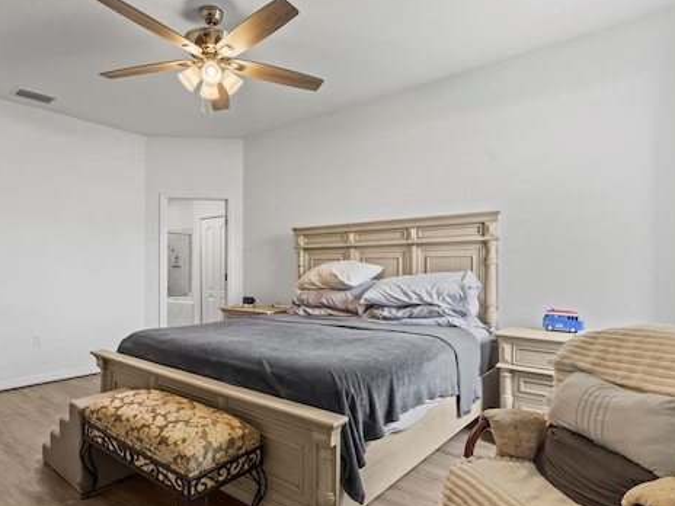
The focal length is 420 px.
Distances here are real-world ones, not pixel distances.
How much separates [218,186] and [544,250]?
356 cm

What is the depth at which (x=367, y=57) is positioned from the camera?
3.28 m

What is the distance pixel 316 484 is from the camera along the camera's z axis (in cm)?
154

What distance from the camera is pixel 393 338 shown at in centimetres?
235

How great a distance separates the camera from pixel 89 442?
186 centimetres

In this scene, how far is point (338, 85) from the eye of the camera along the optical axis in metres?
3.75

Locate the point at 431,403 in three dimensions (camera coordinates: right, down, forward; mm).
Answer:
(482, 793, 2199)

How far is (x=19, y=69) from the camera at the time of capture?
10.5 feet

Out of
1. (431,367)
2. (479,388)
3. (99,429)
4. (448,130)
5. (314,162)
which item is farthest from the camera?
(314,162)

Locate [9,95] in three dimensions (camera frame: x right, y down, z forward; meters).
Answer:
(-3.01, -1.44, 3.64)

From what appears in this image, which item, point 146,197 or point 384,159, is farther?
point 146,197

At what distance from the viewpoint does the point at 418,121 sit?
3848 mm

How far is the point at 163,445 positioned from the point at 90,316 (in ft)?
11.4

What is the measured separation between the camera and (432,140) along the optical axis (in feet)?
12.4

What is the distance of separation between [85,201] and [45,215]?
0.43 m

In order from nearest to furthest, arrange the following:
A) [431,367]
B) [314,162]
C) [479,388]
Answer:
[431,367] < [479,388] < [314,162]

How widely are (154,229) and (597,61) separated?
175 inches

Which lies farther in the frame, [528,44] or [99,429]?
[528,44]

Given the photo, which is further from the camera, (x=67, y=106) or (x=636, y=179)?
(x=67, y=106)

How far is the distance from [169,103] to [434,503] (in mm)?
3936

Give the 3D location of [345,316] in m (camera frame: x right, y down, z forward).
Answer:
(0.05, 0.53, 3.42)

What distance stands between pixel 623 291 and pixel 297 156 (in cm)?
317

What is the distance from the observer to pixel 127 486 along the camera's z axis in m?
2.05
